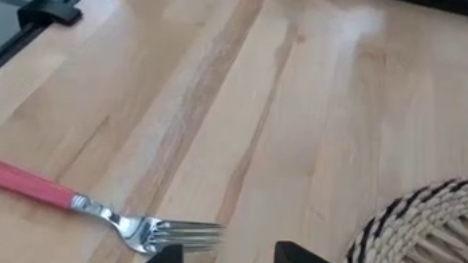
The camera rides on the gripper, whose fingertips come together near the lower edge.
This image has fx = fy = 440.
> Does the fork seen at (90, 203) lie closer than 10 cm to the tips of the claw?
no
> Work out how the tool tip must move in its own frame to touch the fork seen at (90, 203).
left: 7.1 cm, down: 5.0 cm and forward: 15.7 cm
